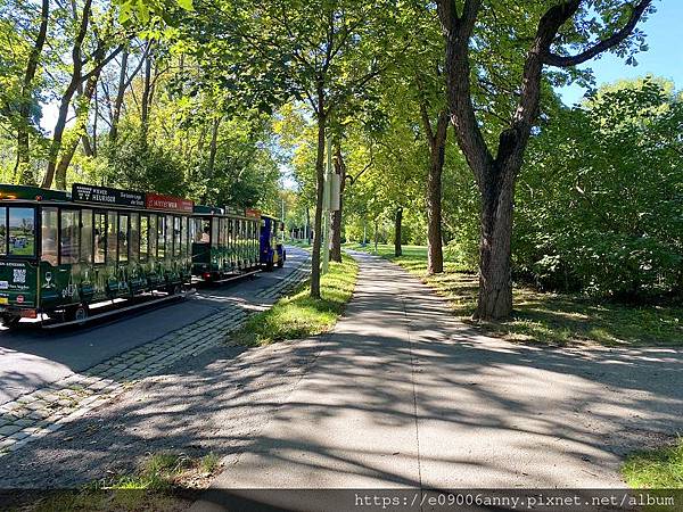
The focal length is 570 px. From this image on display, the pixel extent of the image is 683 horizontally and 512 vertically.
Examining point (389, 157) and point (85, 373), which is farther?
point (389, 157)

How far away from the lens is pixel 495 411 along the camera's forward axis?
6.03m

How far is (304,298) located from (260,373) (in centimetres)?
677

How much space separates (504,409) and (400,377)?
162 centimetres

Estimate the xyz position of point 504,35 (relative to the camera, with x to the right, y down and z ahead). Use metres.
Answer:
(4.22, -5.69, 14.84)

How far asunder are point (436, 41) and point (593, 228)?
6.08 m

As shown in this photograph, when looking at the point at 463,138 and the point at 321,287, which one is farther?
the point at 321,287

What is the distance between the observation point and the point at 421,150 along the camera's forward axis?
1083 inches

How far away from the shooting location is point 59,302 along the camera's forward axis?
12.2 m

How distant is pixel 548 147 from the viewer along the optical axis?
52.8 ft

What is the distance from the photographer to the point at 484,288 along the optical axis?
11.6 meters

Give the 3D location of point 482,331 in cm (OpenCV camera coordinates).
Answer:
(263, 141, 1073)

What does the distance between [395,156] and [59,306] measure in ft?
63.4

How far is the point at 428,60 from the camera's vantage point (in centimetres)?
1480

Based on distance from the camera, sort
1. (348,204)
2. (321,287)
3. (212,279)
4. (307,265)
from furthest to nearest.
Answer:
(348,204) → (307,265) → (212,279) → (321,287)

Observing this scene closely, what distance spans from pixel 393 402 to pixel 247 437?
5.71 feet

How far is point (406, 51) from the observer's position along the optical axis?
563 inches

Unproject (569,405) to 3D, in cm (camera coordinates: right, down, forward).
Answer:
(248, 163, 625)

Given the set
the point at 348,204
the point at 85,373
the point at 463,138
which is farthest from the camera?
the point at 348,204

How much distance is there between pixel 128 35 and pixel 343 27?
10.4m

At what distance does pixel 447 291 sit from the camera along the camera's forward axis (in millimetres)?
17734

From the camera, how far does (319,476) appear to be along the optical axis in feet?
14.6

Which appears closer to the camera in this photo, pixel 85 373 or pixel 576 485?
pixel 576 485
